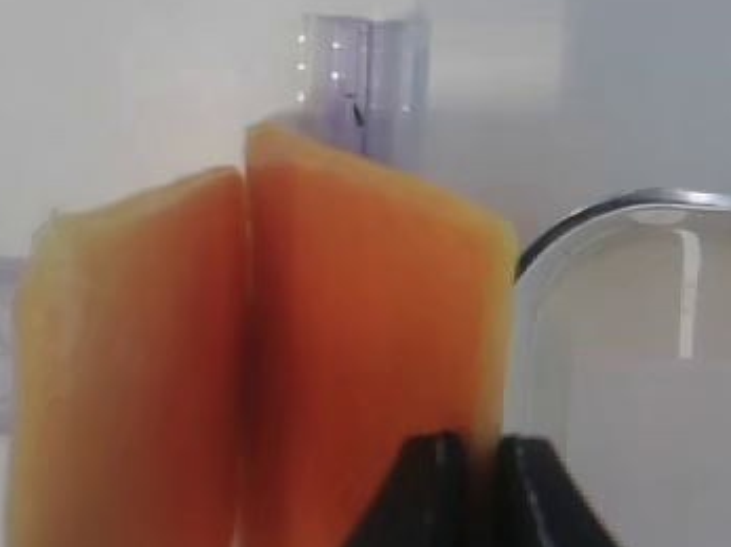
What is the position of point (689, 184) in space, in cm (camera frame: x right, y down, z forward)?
(6.2, -1.7, 19.1)

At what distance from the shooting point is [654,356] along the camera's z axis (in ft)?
0.663

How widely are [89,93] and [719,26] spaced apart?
11.8 cm

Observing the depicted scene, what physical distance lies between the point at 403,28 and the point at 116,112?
0.184 ft

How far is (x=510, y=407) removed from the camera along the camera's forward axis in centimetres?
20.6

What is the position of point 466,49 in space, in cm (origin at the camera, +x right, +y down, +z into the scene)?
(1.9, -4.2, 19.0)

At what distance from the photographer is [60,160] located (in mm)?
203

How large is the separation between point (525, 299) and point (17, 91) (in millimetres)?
103

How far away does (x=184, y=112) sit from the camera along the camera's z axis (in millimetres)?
198

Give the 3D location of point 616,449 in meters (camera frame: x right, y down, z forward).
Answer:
(0.051, 0.036, 0.207)

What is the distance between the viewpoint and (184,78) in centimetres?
19.7

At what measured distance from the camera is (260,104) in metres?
0.196

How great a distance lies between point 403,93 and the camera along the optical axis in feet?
0.631

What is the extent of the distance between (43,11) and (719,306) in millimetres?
140

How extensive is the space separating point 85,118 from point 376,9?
5.8 cm

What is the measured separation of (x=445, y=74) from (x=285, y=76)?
0.030 metres

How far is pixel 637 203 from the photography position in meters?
0.192

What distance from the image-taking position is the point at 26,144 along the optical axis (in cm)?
20.3
